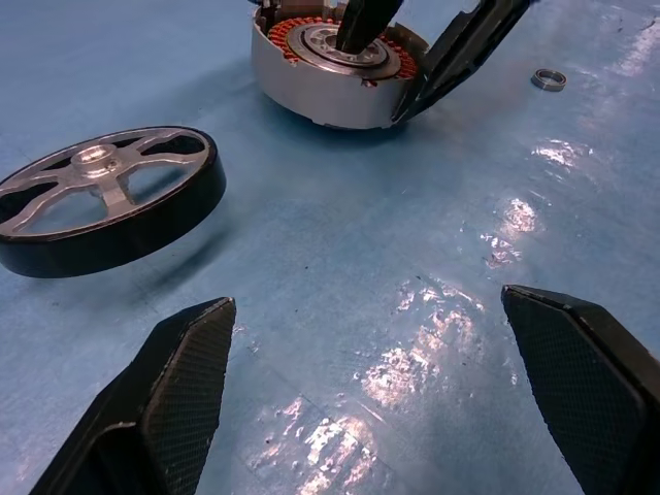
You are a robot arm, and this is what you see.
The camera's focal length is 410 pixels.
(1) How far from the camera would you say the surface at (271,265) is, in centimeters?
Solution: Estimated at 14.7 cm.
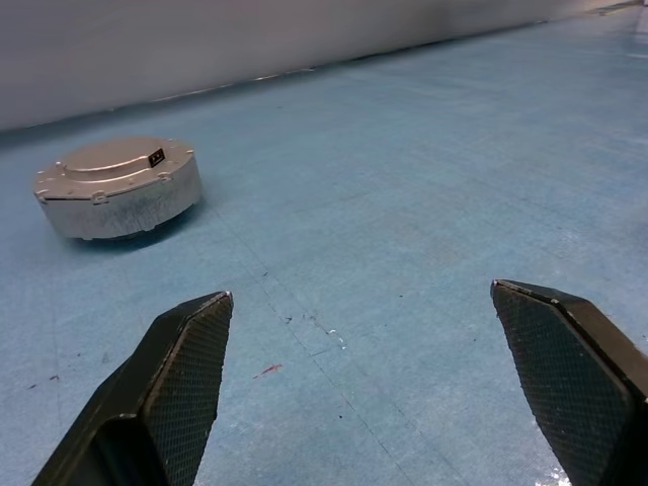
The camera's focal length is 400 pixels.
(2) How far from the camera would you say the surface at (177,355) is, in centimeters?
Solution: Estimated at 7.1 cm.
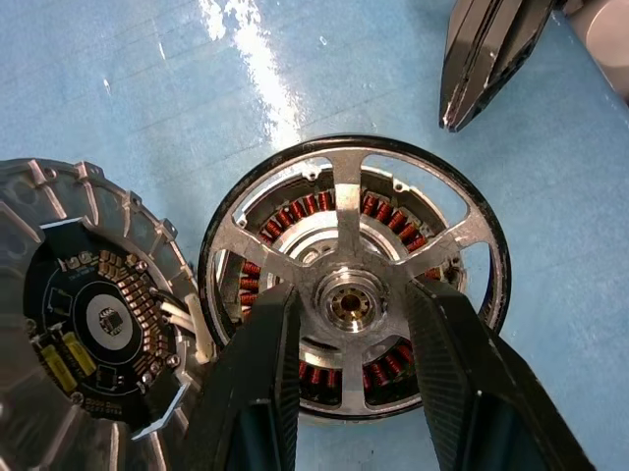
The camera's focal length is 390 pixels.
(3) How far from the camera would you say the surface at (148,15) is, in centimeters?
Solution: Estimated at 24.1 cm.
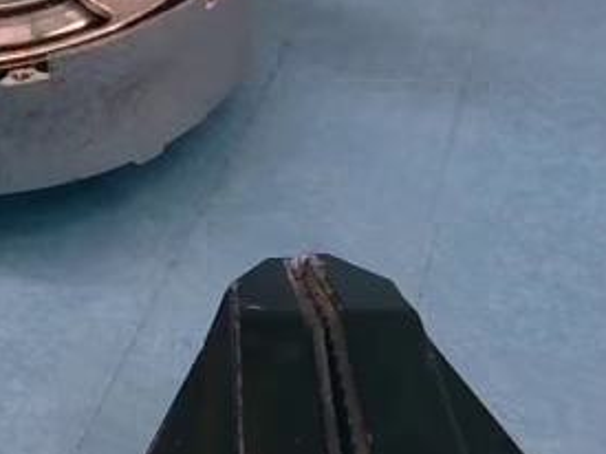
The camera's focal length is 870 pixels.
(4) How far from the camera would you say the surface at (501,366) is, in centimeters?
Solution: Estimated at 13.8 cm.
